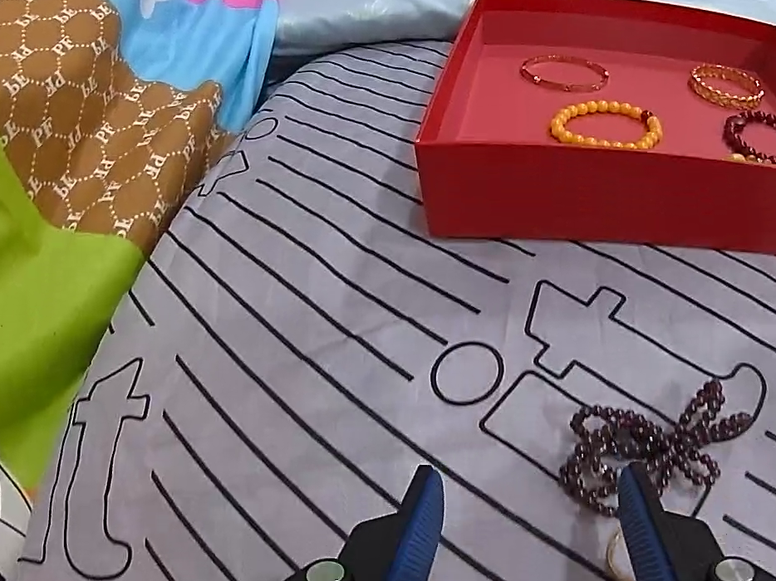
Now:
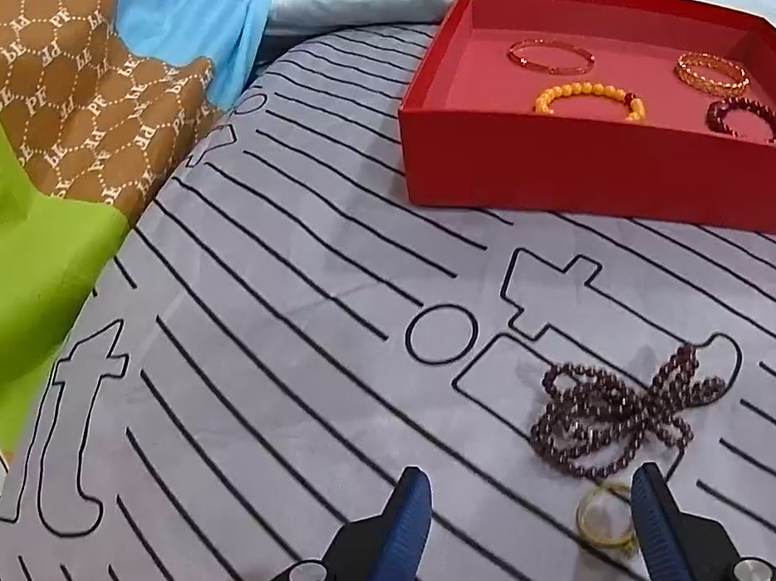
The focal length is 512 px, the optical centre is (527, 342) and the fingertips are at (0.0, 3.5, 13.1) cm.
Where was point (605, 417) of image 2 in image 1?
[633, 456]
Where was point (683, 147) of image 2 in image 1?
[703, 174]
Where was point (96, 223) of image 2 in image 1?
[110, 257]
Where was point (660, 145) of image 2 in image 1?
[680, 173]
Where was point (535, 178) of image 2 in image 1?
[555, 208]
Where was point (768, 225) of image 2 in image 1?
out of view
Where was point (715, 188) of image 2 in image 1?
[736, 214]
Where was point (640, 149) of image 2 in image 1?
[660, 178]
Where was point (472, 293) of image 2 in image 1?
[496, 329]
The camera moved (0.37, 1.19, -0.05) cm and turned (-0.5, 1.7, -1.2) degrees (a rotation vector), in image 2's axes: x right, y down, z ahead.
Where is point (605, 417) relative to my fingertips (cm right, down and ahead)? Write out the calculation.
In image 1: (633, 456)
Lens distortion: small
Without the rotation = (633, 456) rotated by (0.5, -1.7, 1.2) degrees = (615, 453)
Disparity in y = 453 - 417 = 36 px
Pixels from centre = 453 - 342 = 111 px
Depth = (focal length × move down - pixels from centre × move ahead) / disparity = (512 × 1.19 - 111 × (-0.05)) / 36 = (609.28 - (-5.55)) / 36 = 614.83 / 36 = 17.1 cm
Right of the camera = (x - centre x) × depth / focal length = (605 - 527) × 17.1 / 512 = 2.6 cm
Down from the camera = (y - centre y) × depth / focal length = (417 - 342) × 17.1 / 512 = 2.5 cm
From the fingertips = (right, down, depth) - fingertips = (2.6, 2.5, 17.1) - (0.0, 3.5, 13.1) = (2.6, -1.0, 4.0) cm
Between the fingers? no
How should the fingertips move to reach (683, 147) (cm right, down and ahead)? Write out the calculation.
In image 1: (703, 174)
Lens distortion: too large to triangulate
Estimated depth ≈ 18.7 cm
Right of the camera ≈ 6.2 cm
Down from the camera ≈ -7.8 cm
From the fingertips = (right, down, depth) - fingertips = (6.2, -7.8, 18.7) - (0.0, 3.5, 13.1) = (6.2, -11.3, 5.6) cm
Between the fingers? no
